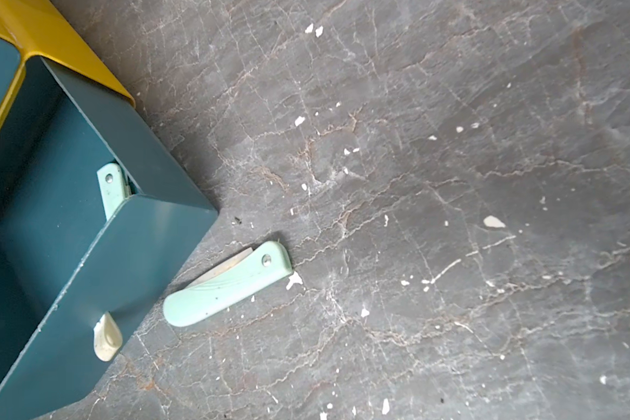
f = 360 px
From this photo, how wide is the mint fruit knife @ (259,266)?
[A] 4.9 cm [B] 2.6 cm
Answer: B
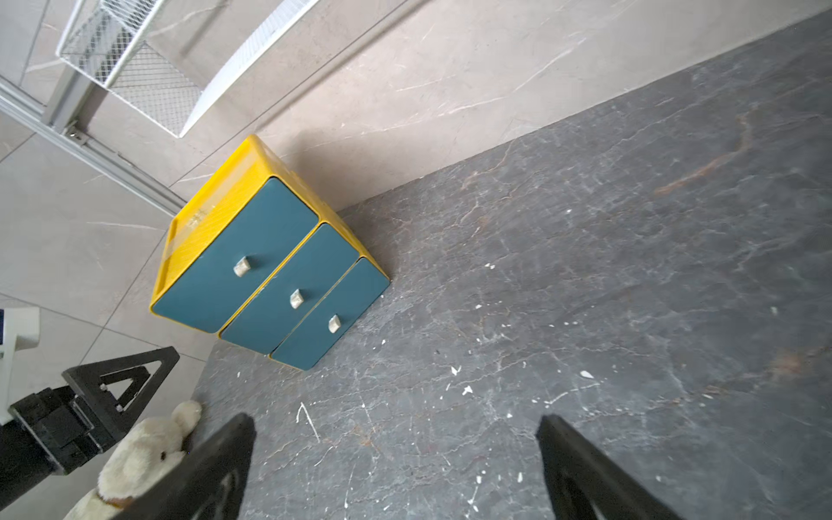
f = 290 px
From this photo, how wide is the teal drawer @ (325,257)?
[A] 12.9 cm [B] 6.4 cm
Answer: B
